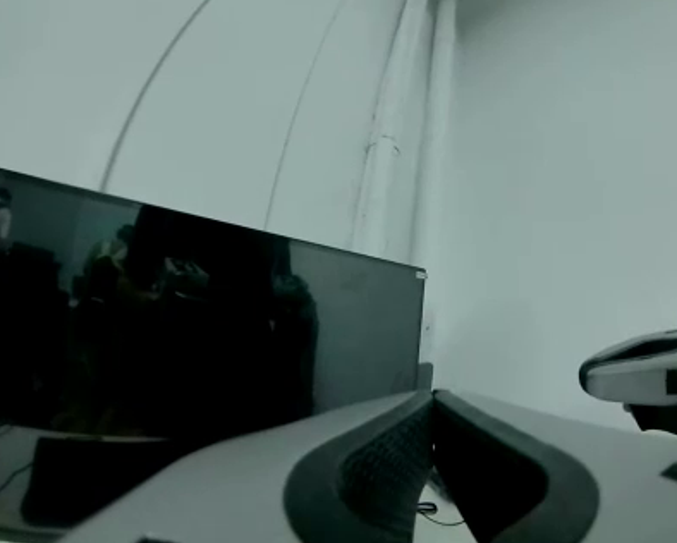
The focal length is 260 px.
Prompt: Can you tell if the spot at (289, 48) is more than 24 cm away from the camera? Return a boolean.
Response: True

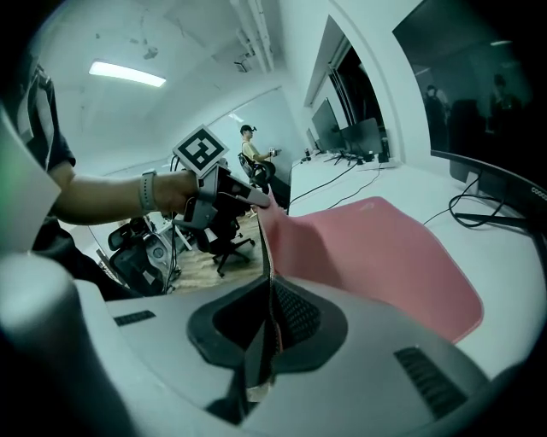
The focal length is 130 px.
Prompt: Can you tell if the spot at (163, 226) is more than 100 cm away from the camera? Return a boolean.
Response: True

